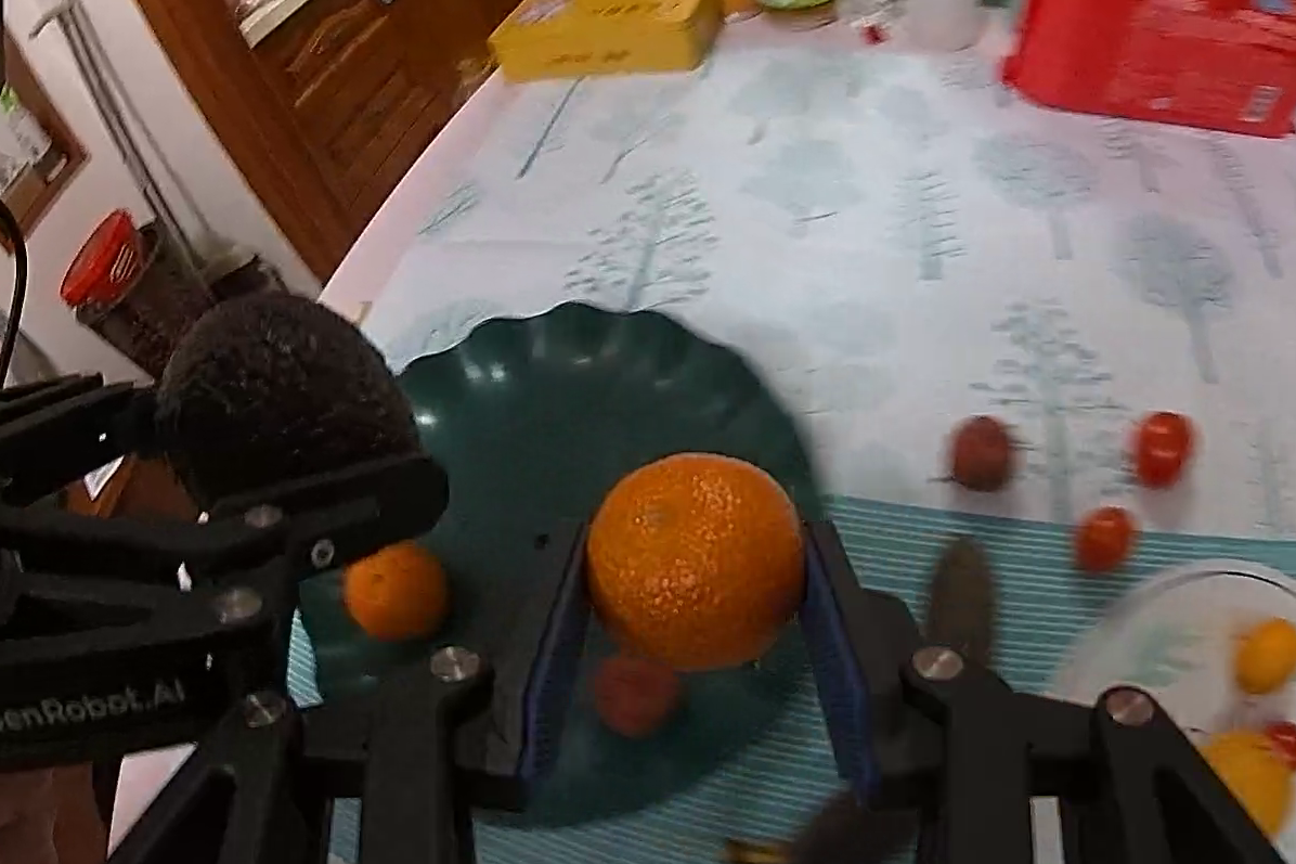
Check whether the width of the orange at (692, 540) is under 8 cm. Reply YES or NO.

YES

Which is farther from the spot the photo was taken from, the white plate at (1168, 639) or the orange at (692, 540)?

The white plate

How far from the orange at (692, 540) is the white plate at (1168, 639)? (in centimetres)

24.3 cm

